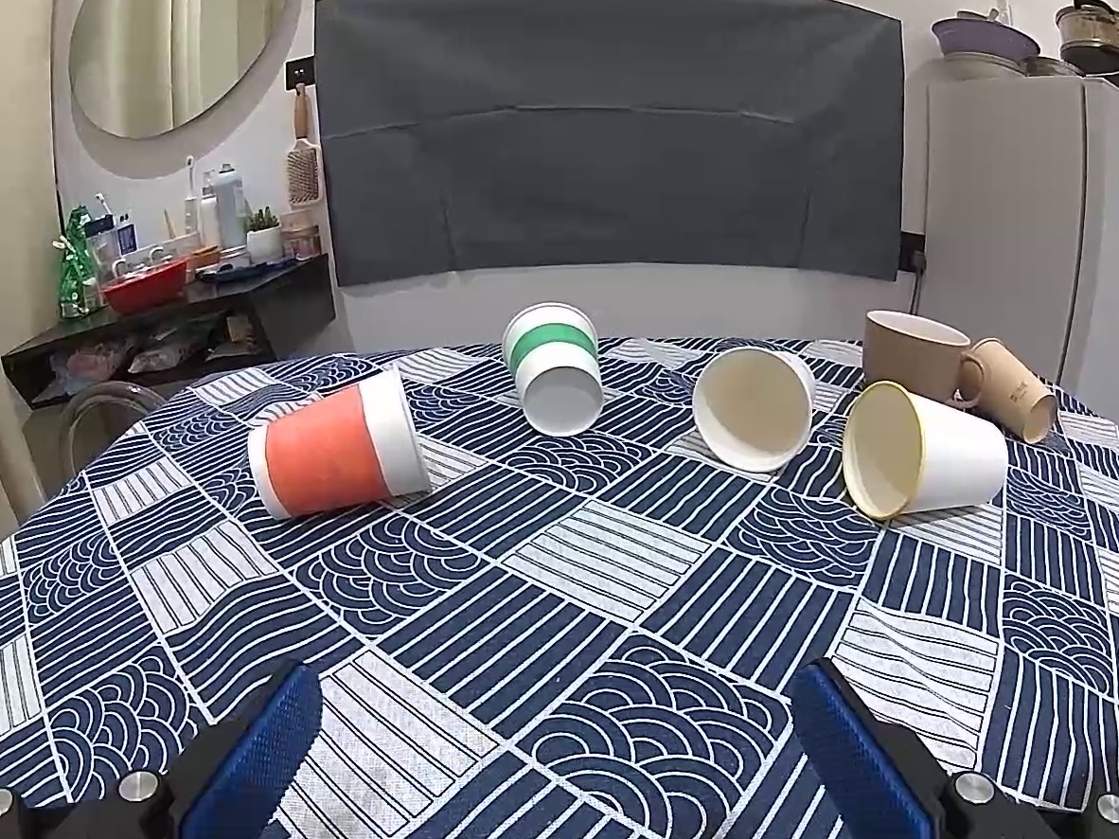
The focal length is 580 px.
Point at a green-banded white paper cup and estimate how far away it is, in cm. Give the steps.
Location: (556, 366)
Endpoints: (513, 381), (597, 356)
Apparent size = √((597 − 513)² + (381 − 356)²) = 88 px
Physical size ≈ 5.8 cm
Depth = focal length × physical size / apparent size = 580 × 5.8 / 88 = 38.2 cm
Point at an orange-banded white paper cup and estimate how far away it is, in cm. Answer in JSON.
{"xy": [341, 458], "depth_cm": 28.0}
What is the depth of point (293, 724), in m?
0.099
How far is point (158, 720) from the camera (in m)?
0.181
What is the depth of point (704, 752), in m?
0.176
